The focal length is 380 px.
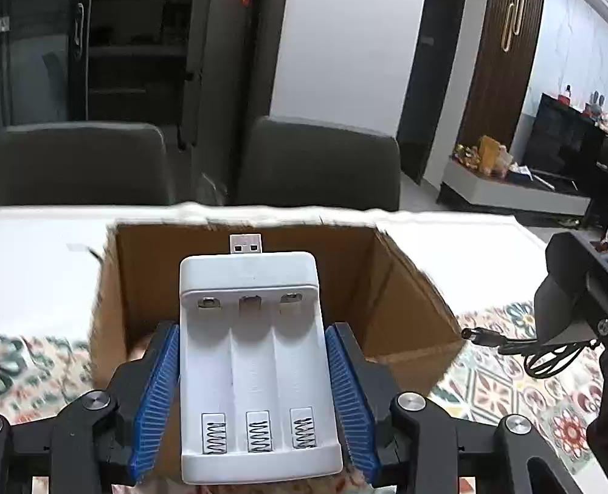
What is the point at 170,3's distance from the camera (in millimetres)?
2498

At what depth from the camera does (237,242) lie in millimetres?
141

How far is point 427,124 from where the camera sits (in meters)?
2.99

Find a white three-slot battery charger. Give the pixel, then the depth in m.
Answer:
(258, 365), 0.109 m

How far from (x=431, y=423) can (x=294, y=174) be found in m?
0.77

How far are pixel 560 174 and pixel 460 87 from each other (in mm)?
1571

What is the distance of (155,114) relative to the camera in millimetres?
2867

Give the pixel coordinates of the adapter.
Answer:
[568,304]

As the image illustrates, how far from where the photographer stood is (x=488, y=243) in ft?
2.35

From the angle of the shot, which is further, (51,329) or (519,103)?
(519,103)

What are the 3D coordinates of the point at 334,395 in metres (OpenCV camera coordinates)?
(0.010, 0.045, 0.107)

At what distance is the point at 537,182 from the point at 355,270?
312.3 centimetres

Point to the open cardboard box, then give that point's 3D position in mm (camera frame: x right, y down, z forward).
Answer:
(410, 310), at (86, 51, 291)

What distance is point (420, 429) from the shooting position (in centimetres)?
7.0

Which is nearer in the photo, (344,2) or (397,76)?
(344,2)

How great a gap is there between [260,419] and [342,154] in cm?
78.6

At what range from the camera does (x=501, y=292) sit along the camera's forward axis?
570 millimetres

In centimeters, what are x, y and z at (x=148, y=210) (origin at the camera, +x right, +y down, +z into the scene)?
(-25.2, -5.9, 56.8)

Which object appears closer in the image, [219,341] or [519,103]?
[219,341]

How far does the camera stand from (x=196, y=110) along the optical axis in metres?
1.50
